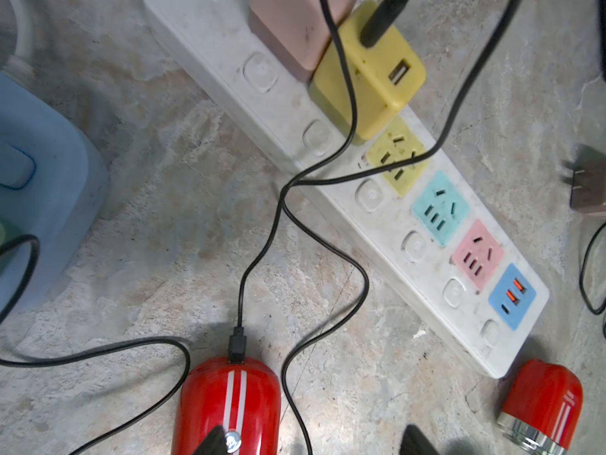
### What is the lateral distance, with direction, from the gripper tips to the red shaver at (229, 400)?
4.3 centimeters to the left.

### Fingertips to the yellow charger at (368, 75): how far?
13.0 centimeters.

### Left or right of the gripper: the white power strip at (262, 101)?
Left.

### From the tips of the fingers, how far forward along the approach axis is the red shaver at (229, 400)?
4.4 centimeters.

### find the forward offset of the white power strip at (262, 101) from the fingertips along the approach axis
11.1 centimeters.

